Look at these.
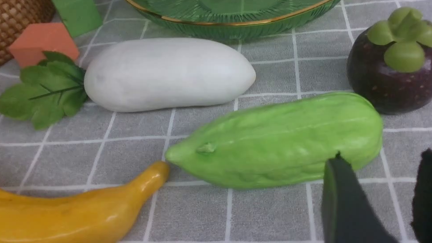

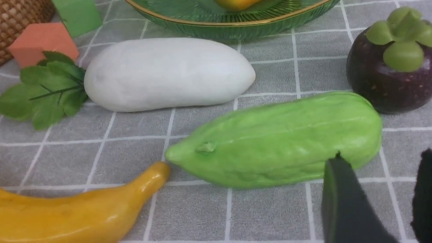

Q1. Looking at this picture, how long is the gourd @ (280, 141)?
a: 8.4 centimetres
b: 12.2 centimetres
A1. b

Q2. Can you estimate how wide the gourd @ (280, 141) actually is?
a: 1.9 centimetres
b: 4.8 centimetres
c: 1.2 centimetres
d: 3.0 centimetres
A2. b

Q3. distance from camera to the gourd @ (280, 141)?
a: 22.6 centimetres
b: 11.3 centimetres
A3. a

